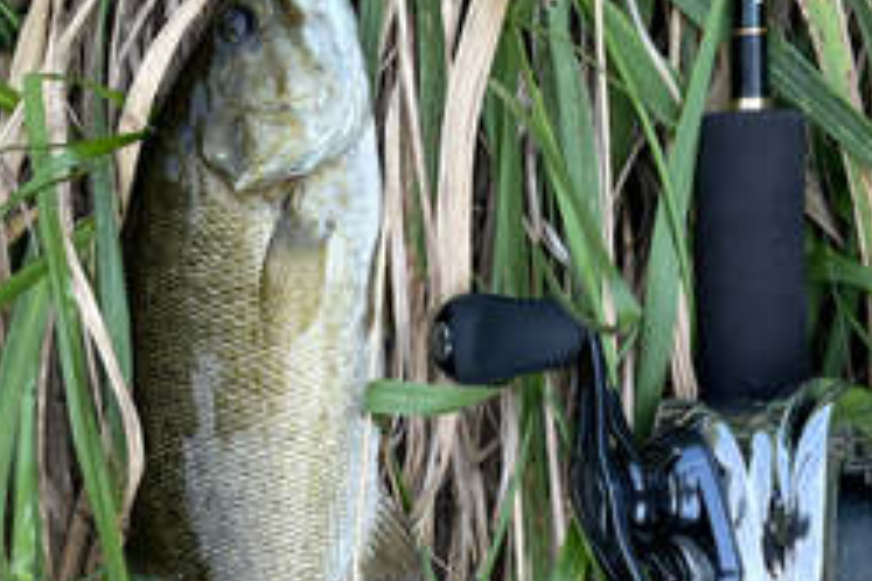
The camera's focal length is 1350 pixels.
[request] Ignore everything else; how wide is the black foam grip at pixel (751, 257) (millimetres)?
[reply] 23mm
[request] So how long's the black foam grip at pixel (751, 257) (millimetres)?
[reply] 60mm
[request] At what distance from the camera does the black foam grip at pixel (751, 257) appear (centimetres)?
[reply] 28.0cm
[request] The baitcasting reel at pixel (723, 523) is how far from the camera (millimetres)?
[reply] 264mm
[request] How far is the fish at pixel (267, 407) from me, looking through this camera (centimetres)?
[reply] 28.2cm
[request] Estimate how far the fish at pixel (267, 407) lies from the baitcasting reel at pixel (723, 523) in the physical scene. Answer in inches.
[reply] 3.8in
